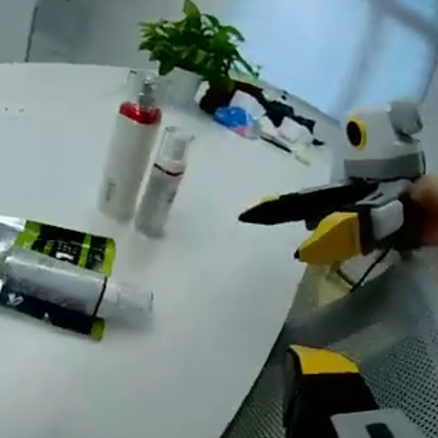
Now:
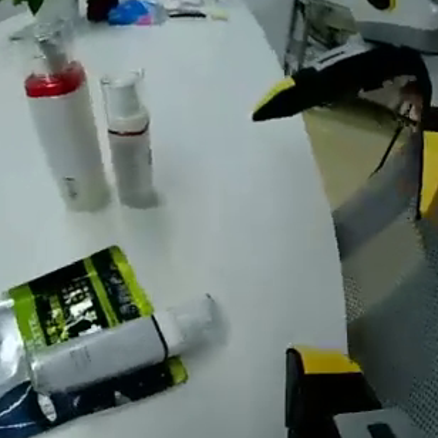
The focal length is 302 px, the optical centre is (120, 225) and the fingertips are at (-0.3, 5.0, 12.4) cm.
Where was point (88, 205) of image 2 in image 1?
[113, 212]
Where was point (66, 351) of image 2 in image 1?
[37, 258]
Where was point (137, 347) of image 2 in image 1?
[82, 284]
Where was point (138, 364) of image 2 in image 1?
[75, 299]
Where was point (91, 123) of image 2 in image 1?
[147, 154]
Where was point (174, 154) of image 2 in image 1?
[192, 220]
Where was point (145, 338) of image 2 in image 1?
[92, 282]
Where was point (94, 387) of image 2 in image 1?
[35, 299]
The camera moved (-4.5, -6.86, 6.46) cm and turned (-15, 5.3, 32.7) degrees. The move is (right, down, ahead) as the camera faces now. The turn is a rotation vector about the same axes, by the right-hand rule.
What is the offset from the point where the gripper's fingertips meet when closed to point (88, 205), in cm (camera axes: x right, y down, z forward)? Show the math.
Match in image 1: (113, 212)
Lens distortion: small
With the camera's turn undone = (113, 212) rotated by (15, -5.3, -32.7) degrees = (56, 148)
Disparity in y = 148 − 205 = -57 px
Pixels from centre = 148 − 225 = -77 px
Depth = (focal length × move down − pixels from centre × move ahead) ÷ disparity = (302 × (-6.86) − (-77) × 6.46) ÷ (-57) = (-2071.72 − (-497.42)) ÷ (-57) = -1574.3 ÷ (-57) = 27.6 cm
Right of the camera = (x − centre x) × depth ÷ focal length = (88 − 120) × 27.6 ÷ 302 = -2.9 cm
Down from the camera = (y − centre y) × depth ÷ focal length = (205 − 225) × 27.6 ÷ 302 = -1.8 cm
From the fingertips = (right, down, depth) − fingertips = (-2.9, -1.8, 27.6) − (-0.3, 5.0, 12.4) = (-2.6, -6.8, 15.2) cm
If I closed now, would that point be between the fingertips? no
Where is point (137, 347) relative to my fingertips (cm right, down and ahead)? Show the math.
Match in image 1: (82, 284)
Lens distortion: small
With the camera's turn undone = (82, 284) rotated by (15, -5.3, -32.7) degrees = (72, 227)
Disparity in y = 227 − 347 = -120 px
Pixels from centre = 227 − 225 = 2 px
Depth = (focal length × move down − pixels from centre × move ahead) ÷ disparity = (302 × (-6.86) − 2 × 6.46) ÷ (-120) = (-2071.72 − 12.92) ÷ (-120) = -2084.64 ÷ (-120) = 17.4 cm
Right of the camera ≈ 1.0 cm
Down from the camera ≈ 7.4 cm
From the fingertips = (right, down, depth) − fingertips = (1.0, 7.4, 17.4) − (-0.3, 5.0, 12.4) = (1.3, 2.4, 5.0) cm
If I closed now, would that point be between the fingertips? no
